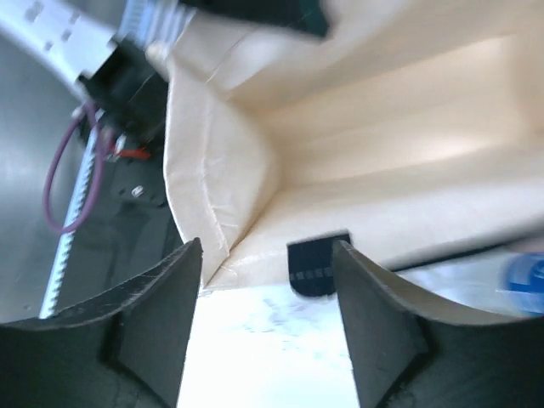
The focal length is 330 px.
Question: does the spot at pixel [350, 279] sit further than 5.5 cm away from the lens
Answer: yes

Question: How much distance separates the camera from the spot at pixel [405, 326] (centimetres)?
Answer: Around 7.2 cm.

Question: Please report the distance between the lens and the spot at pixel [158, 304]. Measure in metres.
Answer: I'd say 0.094 m.

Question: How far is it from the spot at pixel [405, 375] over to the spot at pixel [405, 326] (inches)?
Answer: Just about 0.4 in.

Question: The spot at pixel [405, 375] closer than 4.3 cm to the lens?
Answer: no

